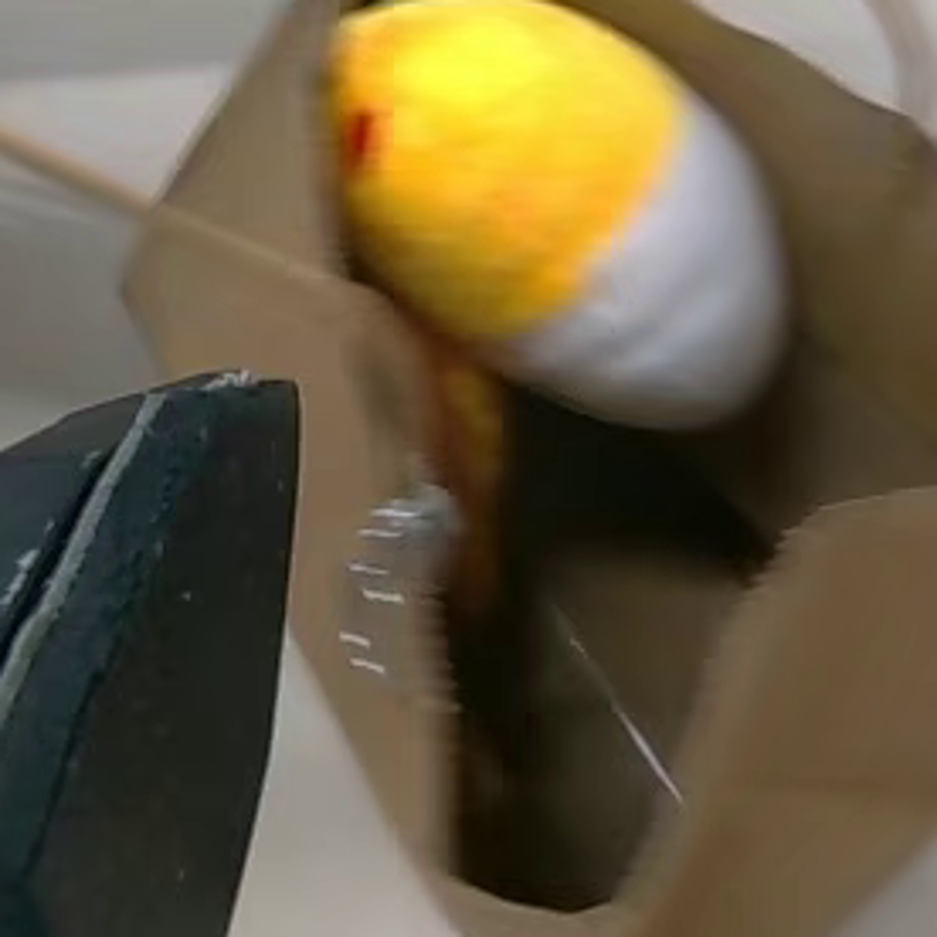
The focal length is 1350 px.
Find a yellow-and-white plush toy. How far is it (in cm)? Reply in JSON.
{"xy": [548, 195], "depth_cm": 23.6}
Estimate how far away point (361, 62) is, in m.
0.238
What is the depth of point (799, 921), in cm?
23.9
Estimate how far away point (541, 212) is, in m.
0.236
